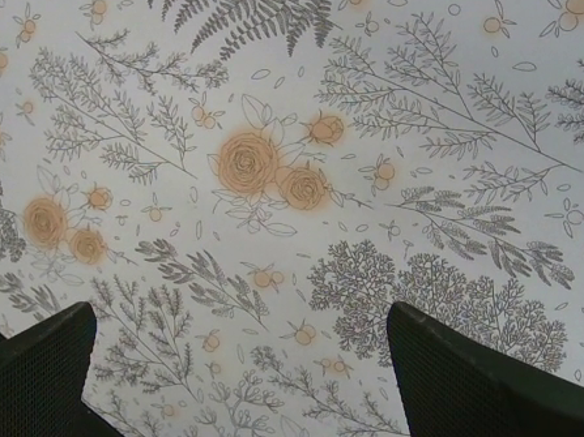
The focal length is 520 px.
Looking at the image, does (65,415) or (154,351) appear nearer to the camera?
(65,415)

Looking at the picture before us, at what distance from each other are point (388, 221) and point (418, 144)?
4.9cm

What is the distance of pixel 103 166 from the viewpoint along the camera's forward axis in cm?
36.5

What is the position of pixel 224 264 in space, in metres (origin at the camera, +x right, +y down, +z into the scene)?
(-0.047, 0.032, 0.351)

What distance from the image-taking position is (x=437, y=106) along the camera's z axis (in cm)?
31.0

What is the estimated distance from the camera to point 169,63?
1.133ft

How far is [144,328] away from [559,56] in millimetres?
314

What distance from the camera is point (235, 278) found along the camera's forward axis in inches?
13.76

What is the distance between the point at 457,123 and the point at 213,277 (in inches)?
7.21

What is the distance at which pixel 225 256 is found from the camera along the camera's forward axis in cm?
35.0

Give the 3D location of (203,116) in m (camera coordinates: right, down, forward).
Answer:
(-0.060, -0.068, 0.343)

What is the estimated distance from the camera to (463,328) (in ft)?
1.045

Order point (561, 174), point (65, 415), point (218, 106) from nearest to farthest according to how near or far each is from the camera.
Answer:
point (65, 415), point (561, 174), point (218, 106)

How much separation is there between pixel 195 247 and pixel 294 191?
8.1 centimetres

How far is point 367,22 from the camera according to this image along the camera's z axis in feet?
1.031

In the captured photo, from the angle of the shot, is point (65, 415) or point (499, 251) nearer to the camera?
point (65, 415)

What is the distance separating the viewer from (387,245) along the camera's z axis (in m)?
0.324

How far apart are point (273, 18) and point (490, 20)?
12.5 centimetres

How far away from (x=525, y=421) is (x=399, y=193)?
0.811ft

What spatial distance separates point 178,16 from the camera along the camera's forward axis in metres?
0.341

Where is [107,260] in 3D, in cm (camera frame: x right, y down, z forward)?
(-13.8, 3.1, 37.2)

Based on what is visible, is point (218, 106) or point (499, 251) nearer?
point (499, 251)

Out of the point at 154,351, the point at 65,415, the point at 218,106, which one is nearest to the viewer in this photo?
the point at 65,415
